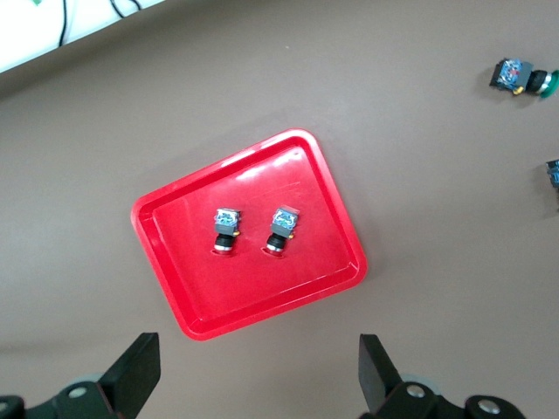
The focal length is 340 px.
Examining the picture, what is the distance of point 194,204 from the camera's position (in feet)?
1.874

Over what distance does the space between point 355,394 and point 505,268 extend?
318 mm

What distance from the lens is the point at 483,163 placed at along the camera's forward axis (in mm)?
509

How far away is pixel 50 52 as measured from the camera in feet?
1.884

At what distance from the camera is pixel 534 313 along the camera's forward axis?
1.718 ft

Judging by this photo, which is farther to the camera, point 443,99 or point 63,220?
point 63,220

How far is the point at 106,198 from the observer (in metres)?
0.591

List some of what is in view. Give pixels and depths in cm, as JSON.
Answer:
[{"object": "red tray", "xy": [175, 289], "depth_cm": 57.5}]

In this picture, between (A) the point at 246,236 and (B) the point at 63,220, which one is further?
(B) the point at 63,220

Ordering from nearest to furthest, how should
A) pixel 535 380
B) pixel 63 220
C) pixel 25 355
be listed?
pixel 535 380, pixel 63 220, pixel 25 355

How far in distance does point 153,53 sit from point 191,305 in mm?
428

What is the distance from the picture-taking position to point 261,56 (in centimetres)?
53.2

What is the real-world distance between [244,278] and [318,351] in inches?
6.96

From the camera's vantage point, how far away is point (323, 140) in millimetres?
535

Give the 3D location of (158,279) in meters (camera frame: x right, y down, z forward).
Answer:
(-0.207, 0.112, 0.566)

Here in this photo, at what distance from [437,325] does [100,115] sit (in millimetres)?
663

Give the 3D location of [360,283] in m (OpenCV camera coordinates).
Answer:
(0.128, 0.114, 0.553)

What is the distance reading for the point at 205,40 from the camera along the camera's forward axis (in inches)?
21.25
